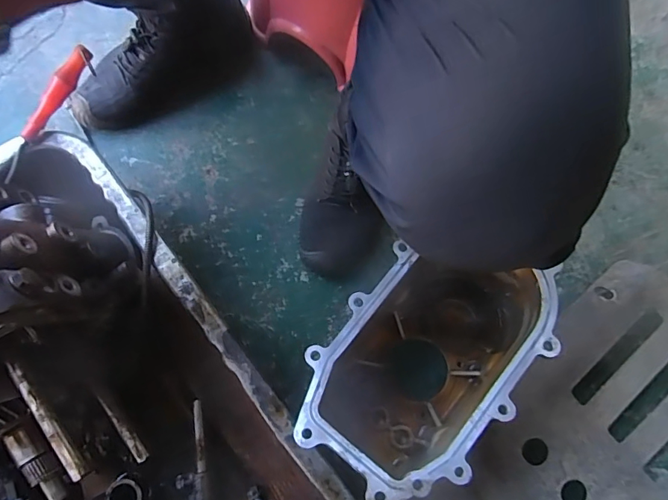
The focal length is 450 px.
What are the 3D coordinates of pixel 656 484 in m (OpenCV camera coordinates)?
(0.357, 0.263, 0.496)

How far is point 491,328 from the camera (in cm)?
50.8

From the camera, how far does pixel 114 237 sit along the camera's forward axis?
0.472m

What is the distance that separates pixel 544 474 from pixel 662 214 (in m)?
0.386

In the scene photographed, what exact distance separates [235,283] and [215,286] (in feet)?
0.081

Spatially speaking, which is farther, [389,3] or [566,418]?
[566,418]

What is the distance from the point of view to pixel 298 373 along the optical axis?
1.695 ft

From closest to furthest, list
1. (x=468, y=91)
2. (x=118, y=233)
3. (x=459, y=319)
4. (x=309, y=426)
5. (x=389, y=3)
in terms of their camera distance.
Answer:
(x=468, y=91) → (x=389, y=3) → (x=309, y=426) → (x=118, y=233) → (x=459, y=319)

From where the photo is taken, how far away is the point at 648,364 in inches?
20.73

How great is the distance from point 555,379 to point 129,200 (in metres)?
0.495

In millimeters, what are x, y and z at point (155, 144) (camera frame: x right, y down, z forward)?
(-238, -137, 602)

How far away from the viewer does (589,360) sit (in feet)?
1.661

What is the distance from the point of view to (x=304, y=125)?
0.622m

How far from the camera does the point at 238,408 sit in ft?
1.621

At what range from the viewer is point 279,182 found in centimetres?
59.3

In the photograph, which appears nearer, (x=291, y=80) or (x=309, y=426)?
(x=309, y=426)

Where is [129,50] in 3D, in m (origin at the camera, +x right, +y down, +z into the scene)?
(-0.254, -0.243, 0.570)

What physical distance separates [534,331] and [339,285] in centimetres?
22.7

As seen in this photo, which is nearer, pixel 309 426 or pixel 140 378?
pixel 309 426

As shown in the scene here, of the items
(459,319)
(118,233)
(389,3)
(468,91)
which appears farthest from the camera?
(459,319)

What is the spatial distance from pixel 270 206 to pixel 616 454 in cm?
49.1

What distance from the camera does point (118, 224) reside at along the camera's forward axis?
46.9 centimetres

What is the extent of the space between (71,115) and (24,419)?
0.393 metres
